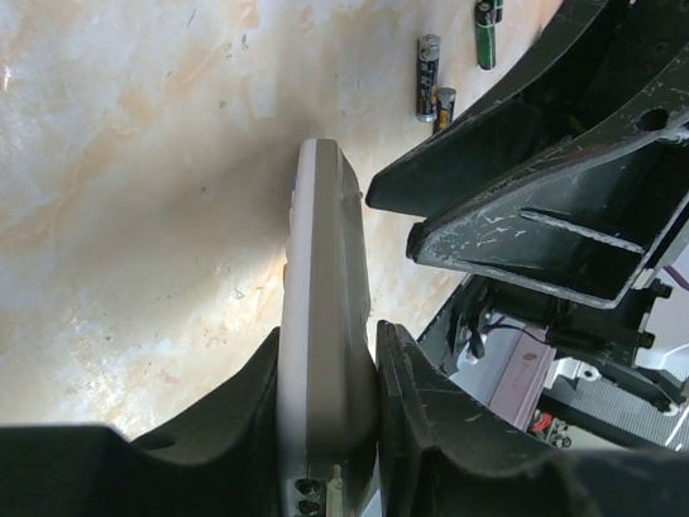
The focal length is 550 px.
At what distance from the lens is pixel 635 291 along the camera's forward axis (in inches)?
18.52

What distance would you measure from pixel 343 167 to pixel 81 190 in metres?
0.081

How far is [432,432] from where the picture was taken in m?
0.084

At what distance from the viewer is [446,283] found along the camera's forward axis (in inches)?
17.52

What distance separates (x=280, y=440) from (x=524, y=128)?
0.157 m

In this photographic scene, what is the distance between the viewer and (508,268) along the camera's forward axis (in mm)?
185

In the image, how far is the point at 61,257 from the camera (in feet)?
0.437

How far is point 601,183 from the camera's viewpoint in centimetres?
17.9

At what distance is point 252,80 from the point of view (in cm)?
17.0

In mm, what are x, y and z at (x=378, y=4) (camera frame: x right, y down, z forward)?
(13, -100, 216)

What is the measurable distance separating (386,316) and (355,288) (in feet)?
0.707

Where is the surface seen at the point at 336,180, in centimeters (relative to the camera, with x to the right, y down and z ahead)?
(-0.2, -2.4, 17.0)

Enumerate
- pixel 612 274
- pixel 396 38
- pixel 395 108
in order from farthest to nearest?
pixel 395 108, pixel 396 38, pixel 612 274

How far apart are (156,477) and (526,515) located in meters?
0.030

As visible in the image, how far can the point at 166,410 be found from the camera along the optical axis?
0.622ft

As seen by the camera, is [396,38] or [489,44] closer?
[396,38]

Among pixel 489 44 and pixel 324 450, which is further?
pixel 489 44

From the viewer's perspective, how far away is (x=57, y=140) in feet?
0.401

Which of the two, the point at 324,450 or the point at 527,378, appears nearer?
the point at 324,450

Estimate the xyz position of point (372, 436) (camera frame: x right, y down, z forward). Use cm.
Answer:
(0.6, 3.6, 10.9)

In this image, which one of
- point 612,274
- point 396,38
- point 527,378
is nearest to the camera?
point 612,274

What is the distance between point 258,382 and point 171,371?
0.090 metres

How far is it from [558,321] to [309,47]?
0.397 m
